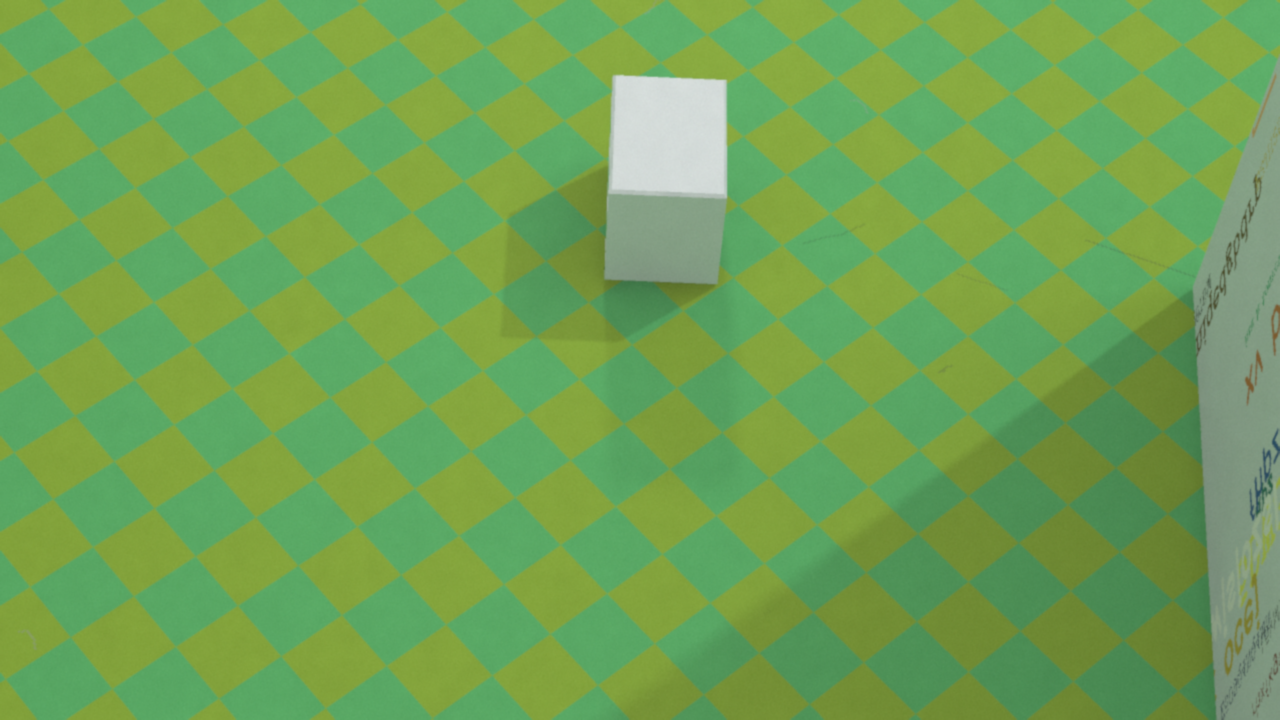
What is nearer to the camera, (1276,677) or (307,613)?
(1276,677)

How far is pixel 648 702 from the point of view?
62.2 cm

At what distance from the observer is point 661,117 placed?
0.686 metres

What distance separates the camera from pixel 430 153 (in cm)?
72.8

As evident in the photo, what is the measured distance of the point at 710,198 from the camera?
0.671m

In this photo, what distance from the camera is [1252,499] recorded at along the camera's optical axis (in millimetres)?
610

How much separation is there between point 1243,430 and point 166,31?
1.149 feet

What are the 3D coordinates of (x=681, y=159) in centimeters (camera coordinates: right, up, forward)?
(1.2, 5.6, 67.7)

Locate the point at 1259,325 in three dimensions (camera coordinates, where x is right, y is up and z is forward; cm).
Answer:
(15.9, 0.9, 62.1)

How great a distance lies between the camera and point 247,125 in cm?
73.1

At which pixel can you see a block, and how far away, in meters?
(666,179), 0.673 meters

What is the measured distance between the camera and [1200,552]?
2.152ft

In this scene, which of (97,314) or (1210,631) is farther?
(97,314)

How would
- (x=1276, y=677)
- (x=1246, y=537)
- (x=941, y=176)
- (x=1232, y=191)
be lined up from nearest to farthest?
(x=1276, y=677), (x=1246, y=537), (x=1232, y=191), (x=941, y=176)

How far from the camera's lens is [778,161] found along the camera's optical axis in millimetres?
732

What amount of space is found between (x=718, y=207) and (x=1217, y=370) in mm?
145

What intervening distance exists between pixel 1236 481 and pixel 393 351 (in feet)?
0.769

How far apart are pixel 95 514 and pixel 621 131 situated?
180 millimetres
